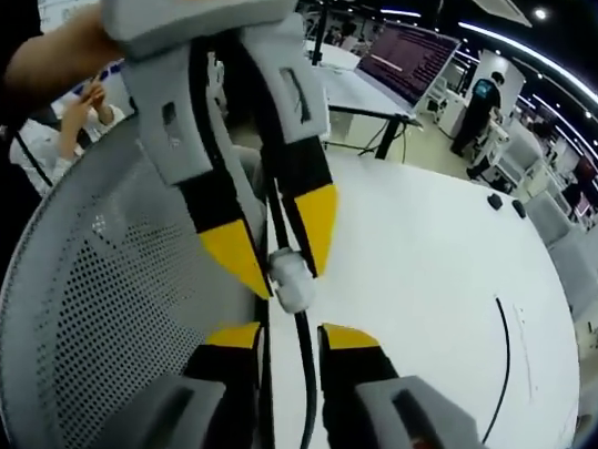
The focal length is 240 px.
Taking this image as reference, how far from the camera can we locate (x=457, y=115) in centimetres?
302.3

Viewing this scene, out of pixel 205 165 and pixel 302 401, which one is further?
pixel 302 401

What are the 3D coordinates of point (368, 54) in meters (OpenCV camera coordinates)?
(0.236, -0.565, 0.606)

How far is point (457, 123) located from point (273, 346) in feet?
14.242

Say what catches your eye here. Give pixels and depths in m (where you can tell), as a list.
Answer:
- cable [311,384]
- gland [291,278]: 0.101 m

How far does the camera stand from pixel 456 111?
3.025 meters

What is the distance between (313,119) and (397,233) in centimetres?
37.5

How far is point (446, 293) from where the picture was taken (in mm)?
346

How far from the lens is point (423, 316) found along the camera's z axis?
0.309 m

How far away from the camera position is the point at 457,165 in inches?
106.49

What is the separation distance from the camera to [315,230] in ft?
0.335

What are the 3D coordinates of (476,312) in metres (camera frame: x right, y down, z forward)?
(0.340, 0.168, 0.330)

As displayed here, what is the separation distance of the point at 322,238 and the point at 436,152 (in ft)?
11.233

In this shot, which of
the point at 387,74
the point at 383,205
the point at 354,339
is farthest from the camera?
the point at 387,74

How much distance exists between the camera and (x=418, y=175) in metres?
0.584

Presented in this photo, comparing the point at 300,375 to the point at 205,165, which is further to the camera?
the point at 300,375

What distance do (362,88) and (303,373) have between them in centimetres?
64.3

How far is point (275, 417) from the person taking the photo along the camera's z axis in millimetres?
191
